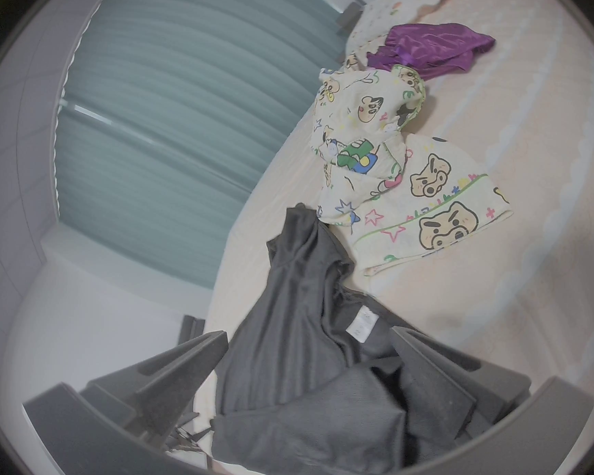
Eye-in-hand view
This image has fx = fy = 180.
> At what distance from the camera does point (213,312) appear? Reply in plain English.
It's about 80.4 centimetres away.
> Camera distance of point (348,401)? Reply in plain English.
11.3 centimetres from the camera.
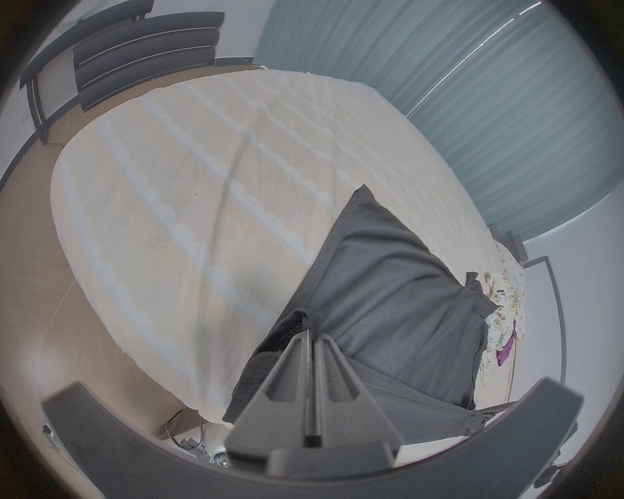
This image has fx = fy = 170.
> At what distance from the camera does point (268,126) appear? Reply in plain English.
It's about 23.3 centimetres away.
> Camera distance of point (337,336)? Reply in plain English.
15.3 centimetres from the camera.
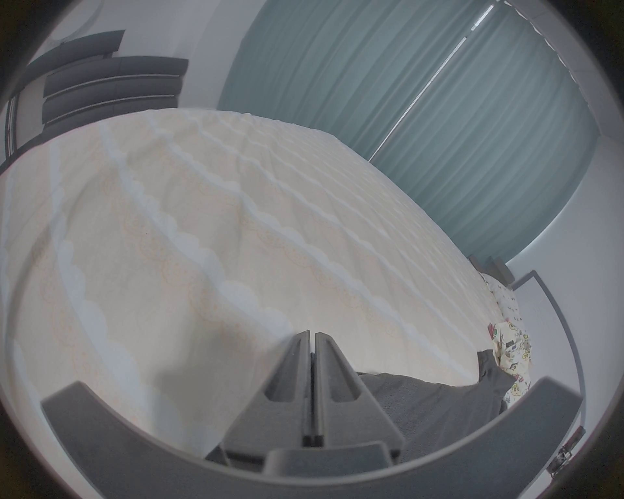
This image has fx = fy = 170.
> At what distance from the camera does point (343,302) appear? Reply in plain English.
It's about 14.4 centimetres away.
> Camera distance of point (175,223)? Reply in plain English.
10.9 centimetres from the camera.
